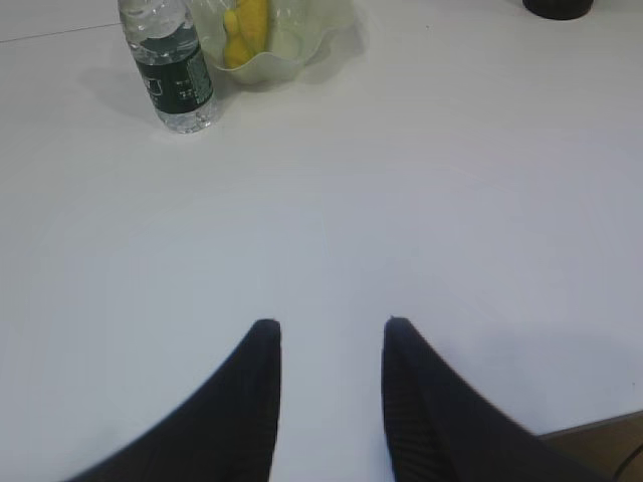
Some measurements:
I'd like the distance from the camera to the spot at pixel <252, 341>. (Unit: inches) Answer: 4.1 inches
What is the depth value of the spot at pixel <177, 321>? (Unit: inches) Answer: 13.9 inches
What is the depth value of the spot at pixel <584, 315>? (Unit: inches) Answer: 13.3 inches
whether the spot at pixel <427, 181> is farther from the viewer than the spot at pixel <396, 25>
(Y/N) Answer: N
From the camera, how far is the spot at pixel <307, 364>? (Unit: inches) Answer: 12.9 inches
need distance the spot at pixel <177, 321> to the spot at pixel <495, 25>
(Unit: inches) Answer: 18.2 inches
If I'm looking through this camera, how far away is the spot at pixel <495, 25>? (Unit: inches) Answer: 21.9 inches
How distant is the spot at pixel <307, 364> from the spot at pixel <252, 341>? (Unit: inches) Answer: 9.2 inches
